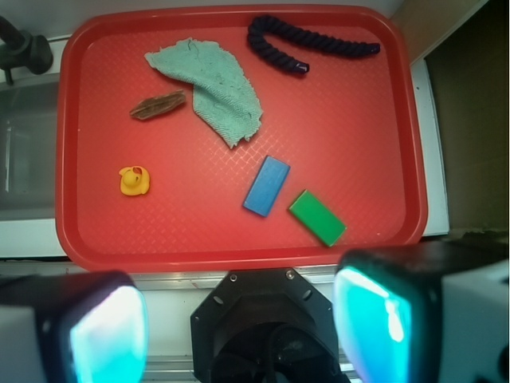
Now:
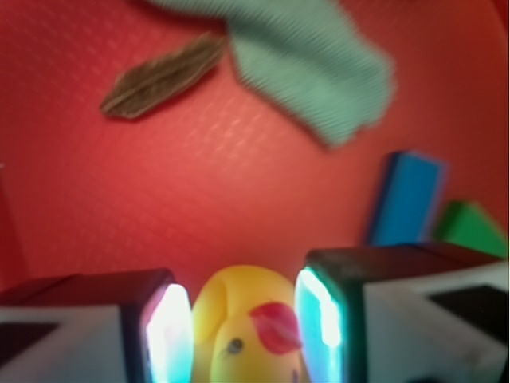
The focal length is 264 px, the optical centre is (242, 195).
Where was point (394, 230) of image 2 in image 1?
[257, 195]
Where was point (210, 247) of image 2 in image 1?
[164, 186]
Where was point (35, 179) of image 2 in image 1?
[93, 139]
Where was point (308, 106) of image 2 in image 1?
[220, 126]
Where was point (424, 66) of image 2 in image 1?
[295, 116]
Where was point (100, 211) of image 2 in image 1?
[118, 158]
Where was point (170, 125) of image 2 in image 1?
[159, 126]
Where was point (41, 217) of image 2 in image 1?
[91, 156]
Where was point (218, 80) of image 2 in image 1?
[184, 110]
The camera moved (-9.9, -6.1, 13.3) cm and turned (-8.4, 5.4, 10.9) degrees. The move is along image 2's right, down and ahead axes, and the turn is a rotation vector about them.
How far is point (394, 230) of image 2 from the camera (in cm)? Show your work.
Match in image 1: (257, 195)
Lens distortion: small
Without the rotation = (257, 195) rotated by (8.4, -5.4, -10.9) degrees = (228, 156)
Shift in x = 228 - 394 = -166 px
Pixels from centre = 228 - 242 = -14 px
Depth = (focal length * move right - pixels from centre * move ahead) / shift = (264 * (-9.9) - (-14) * 13.3) / (-166) = (-2613.6 - (-186.2)) / (-166) = -2427.4 / (-166) = 14.6 cm
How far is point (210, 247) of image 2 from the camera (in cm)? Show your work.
Match in image 1: (164, 186)
Lens distortion: small
Without the rotation = (164, 186) rotated by (8.4, -5.4, -10.9) degrees = (131, 164)
Shift in y = 164 - 247 = -83 px
Pixels from centre = 164 - 195 = -31 px
Depth = (focal length * move down - pixels from centre * move ahead) / shift = (264 * (-6.1) - (-31) * 13.3) / (-83) = (-1610.4 - (-412.3)) / (-83) = -1198.1 / (-83) = 14.4 cm
